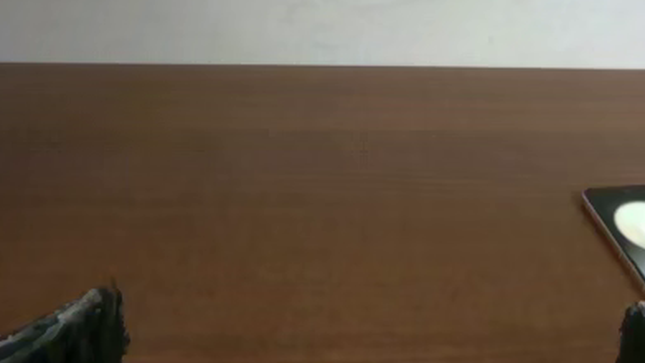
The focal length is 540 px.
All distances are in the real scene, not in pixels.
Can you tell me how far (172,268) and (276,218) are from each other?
78mm

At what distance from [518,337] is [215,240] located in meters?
0.208

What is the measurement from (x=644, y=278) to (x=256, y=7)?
456 millimetres

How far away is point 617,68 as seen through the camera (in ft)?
1.929

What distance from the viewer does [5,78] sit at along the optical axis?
2.042 ft

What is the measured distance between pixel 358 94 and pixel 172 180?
0.213m

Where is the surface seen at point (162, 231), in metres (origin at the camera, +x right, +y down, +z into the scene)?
(-0.110, 0.034, 0.394)

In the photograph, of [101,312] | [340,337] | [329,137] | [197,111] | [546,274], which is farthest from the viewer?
[197,111]

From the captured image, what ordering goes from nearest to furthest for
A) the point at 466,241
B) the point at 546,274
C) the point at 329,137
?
1. the point at 546,274
2. the point at 466,241
3. the point at 329,137

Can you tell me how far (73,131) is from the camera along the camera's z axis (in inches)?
20.40

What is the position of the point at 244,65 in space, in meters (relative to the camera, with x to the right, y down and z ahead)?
(-0.088, -0.136, 0.626)

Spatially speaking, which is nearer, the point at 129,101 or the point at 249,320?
the point at 249,320

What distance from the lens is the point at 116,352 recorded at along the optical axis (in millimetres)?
100

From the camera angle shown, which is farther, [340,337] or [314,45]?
[314,45]

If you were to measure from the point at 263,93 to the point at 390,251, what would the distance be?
0.891 feet

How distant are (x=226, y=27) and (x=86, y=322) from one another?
55.1 centimetres

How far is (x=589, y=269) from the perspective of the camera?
33.7cm

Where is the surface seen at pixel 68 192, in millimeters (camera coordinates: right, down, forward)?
(-195, 7, 439)

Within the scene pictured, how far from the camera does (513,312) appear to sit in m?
0.314

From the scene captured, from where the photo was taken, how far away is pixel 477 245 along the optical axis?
364mm

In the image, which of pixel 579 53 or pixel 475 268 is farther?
pixel 579 53

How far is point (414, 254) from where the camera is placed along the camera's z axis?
0.359 metres

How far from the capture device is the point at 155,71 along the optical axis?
0.622 m
